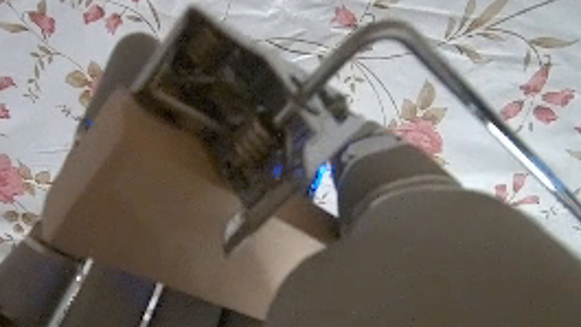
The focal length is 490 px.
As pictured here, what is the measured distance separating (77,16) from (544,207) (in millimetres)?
538

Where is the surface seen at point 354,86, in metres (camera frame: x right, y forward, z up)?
(0.056, 0.534, 0.066)

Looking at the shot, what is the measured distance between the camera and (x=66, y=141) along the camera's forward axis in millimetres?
560

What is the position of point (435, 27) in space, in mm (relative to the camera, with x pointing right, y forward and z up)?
(120, 507, 106)

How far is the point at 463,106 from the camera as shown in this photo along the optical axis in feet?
1.795

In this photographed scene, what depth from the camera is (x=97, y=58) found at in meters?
0.506

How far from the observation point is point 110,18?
48.4 centimetres

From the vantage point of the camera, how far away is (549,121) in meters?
0.564

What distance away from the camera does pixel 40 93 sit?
52.4 centimetres

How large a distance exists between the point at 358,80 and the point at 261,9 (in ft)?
0.379

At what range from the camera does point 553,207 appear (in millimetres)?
624

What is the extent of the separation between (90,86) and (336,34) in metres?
0.256

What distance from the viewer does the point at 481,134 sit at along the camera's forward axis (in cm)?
56.9

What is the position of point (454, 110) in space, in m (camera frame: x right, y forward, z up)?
(0.154, 0.553, 0.042)

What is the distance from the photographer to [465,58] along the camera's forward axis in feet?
1.720
